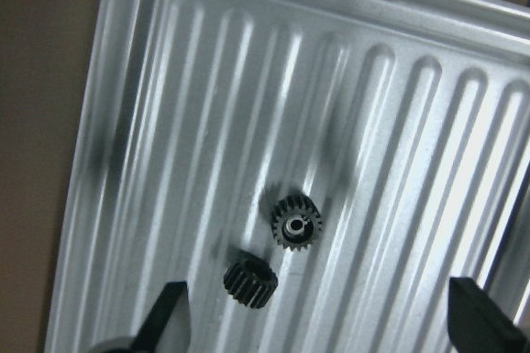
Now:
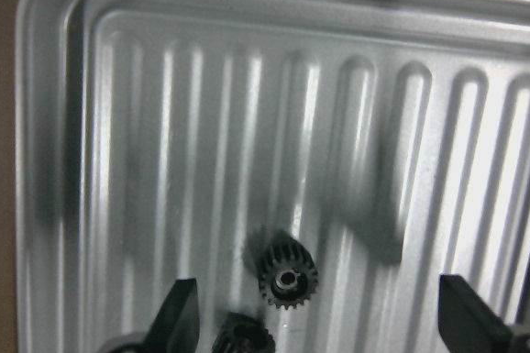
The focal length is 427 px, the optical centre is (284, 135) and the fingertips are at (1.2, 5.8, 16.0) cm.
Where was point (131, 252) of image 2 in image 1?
[165, 186]
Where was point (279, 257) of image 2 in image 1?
[292, 205]
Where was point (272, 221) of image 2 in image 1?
[289, 175]
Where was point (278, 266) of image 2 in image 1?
[290, 211]
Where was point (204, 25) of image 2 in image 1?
out of view
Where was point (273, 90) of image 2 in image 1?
[308, 63]
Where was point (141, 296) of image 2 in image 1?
[167, 225]
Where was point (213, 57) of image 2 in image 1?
[261, 28]
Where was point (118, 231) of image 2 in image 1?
[157, 165]
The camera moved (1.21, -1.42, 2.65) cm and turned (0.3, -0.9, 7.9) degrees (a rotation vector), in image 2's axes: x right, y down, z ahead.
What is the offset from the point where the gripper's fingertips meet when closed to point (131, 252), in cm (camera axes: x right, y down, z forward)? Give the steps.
Match in image 1: (165, 186)
Lens distortion: small
Corrected for the turn = (165, 186) rotated by (-0.3, 0.9, -7.9) degrees = (180, 203)
Disparity in x = 180 - 131 = 49 px
Pixels from centre = 180 - 284 = -104 px
Depth = (focal length · move right - pixels from centre · move ahead) / disparity = (427 · 1.21 - (-104) · 2.65) / 49 = (516.67 - (-275.6)) / 49 = 792.27 / 49 = 16.2 cm
Right of the camera = (x - centre x) · depth / focal length = (131 - 284) · 16.2 / 427 = -5.8 cm
Down from the camera = (y - centre y) · depth / focal length = (252 - 135) · 16.2 / 427 = 4.4 cm
From the fingertips = (right, down, depth) - fingertips = (-5.8, 4.4, 16.2) - (1.2, 5.8, 16.0) = (-7.0, -1.4, 0.2) cm
Between the fingers? no
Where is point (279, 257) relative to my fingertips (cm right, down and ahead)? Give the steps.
Match in image 1: (292, 205)
Lens distortion: small
Corrected for the turn = (292, 205) rotated by (-0.3, 0.9, -7.9) degrees = (308, 205)
Disparity in y = 205 - 257 = -52 px
Pixels from centre = 205 - 135 = 70 px
Depth = (focal length · move down - pixels from centre · move ahead) / disparity = (427 · (-1.42) - 70 · 2.65) / (-52) = (-606.34 - 185.5) / (-52) = -791.84 / (-52) = 15.2 cm
Right of the camera = (x - centre x) · depth / focal length = (279 - 284) · 15.2 / 427 = -0.2 cm
Down from the camera = (y - centre y) · depth / focal length = (257 - 135) · 15.2 / 427 = 4.3 cm
From the fingertips = (right, down, depth) - fingertips = (-0.2, 4.3, 15.2) - (1.2, 5.8, 16.0) = (-1.4, -1.5, -0.8) cm
Between the fingers? maybe
